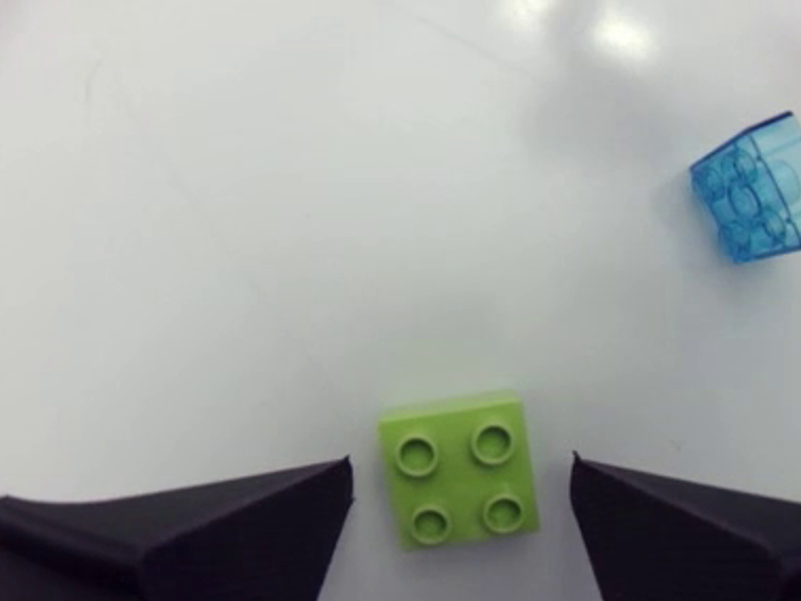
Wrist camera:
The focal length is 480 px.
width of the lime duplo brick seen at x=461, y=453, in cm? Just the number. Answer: 3.2
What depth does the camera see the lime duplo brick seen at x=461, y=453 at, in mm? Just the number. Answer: 100
